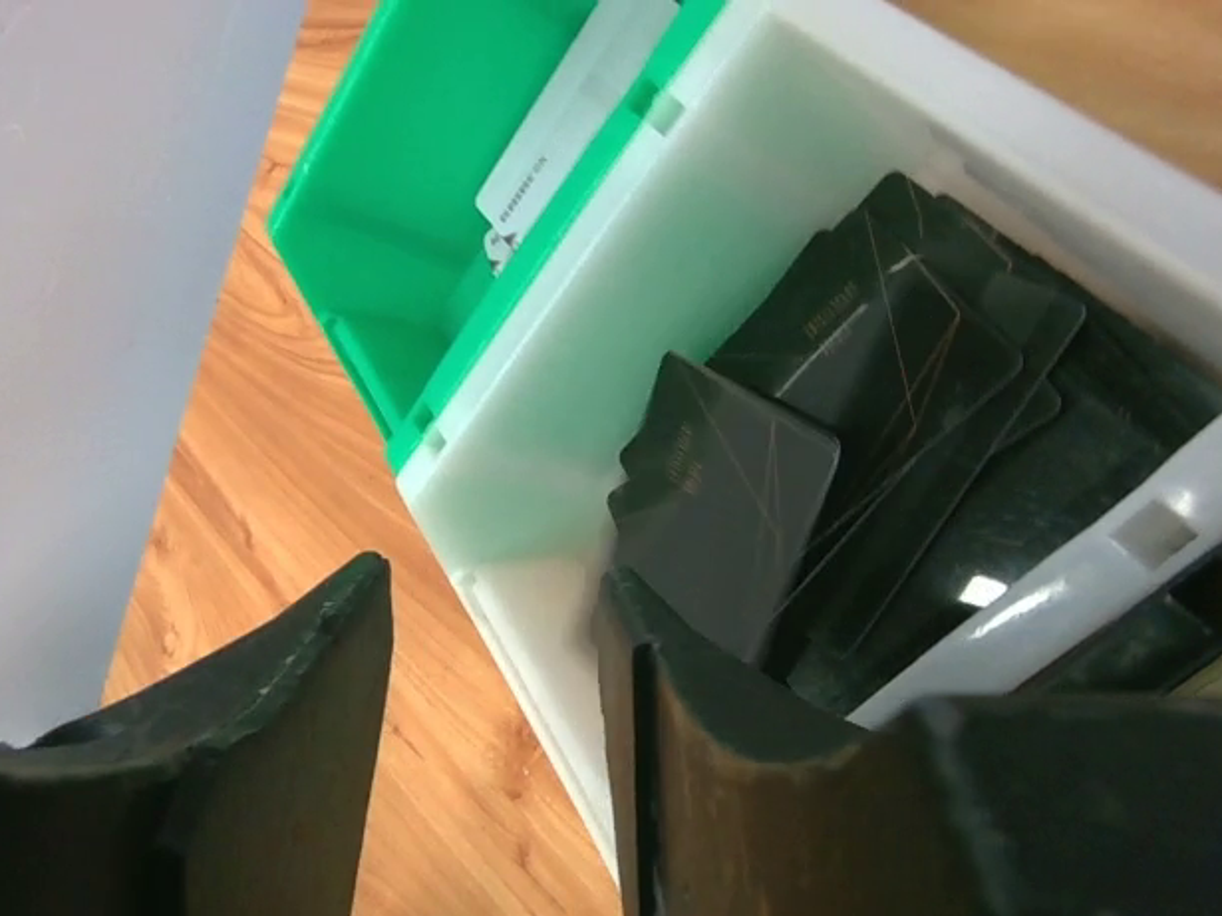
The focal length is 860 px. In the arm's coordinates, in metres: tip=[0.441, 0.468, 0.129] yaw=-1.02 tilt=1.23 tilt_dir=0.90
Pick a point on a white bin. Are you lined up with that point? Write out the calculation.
White bin: pixel (527, 465)
Where the gripper would land, going straight down: (729, 596)
Gap right in the image ≈ -0.043 m
Gap up in the image ≈ 0.035 m
Image right, in the arm's axes = (cos(yaw), sin(yaw)) = (cos(-1.02), sin(-1.02)) = (0.523, -0.852)
Image up, in the arm's axes = (-sin(yaw), cos(yaw)) = (0.852, 0.523)
Move = gap right · image right + gap up · image up = -0.043 · (0.523, -0.852) + 0.035 · (0.852, 0.523) = (0.007, 0.055) m
New position = tip + move = (0.441, 0.468) + (0.007, 0.055) = (0.448, 0.523) m
Length of the move = √(0.007² + 0.055²) = 0.055 m
Lined up (within 0.02 m)? 0.055 ≥ 0.02, so no
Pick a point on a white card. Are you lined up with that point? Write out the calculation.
White card: pixel (567, 122)
Where the gripper would land, going straight down: (729, 596)
Gap right in the image ≈ -0.048 m
Gap up in the image ≈ 0.149 m
Image right, in the arm's axes = (cos(yaw), sin(yaw)) = (cos(-1.02), sin(-1.02)) = (0.523, -0.852)
Image up, in the arm's axes = (-sin(yaw), cos(yaw)) = (0.852, 0.523)
Move = gap right · image right + gap up · image up = -0.048 · (0.523, -0.852) + 0.149 · (0.852, 0.523) = (0.102, 0.119) m
New position = tip + move = (0.441, 0.468) + (0.102, 0.119) = (0.543, 0.587) m
Length of the move = √(0.102² + 0.119²) = 0.157 m
Lined up (within 0.02 m)? 0.157 ≥ 0.02, so no
